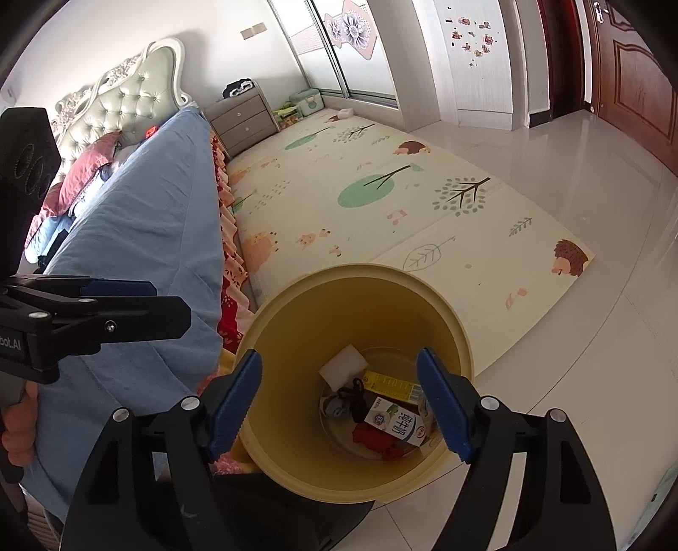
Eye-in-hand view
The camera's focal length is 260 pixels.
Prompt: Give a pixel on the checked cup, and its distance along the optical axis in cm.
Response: I can't spot any checked cup.

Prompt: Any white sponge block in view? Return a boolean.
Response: true

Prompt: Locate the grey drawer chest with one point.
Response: (242, 121)

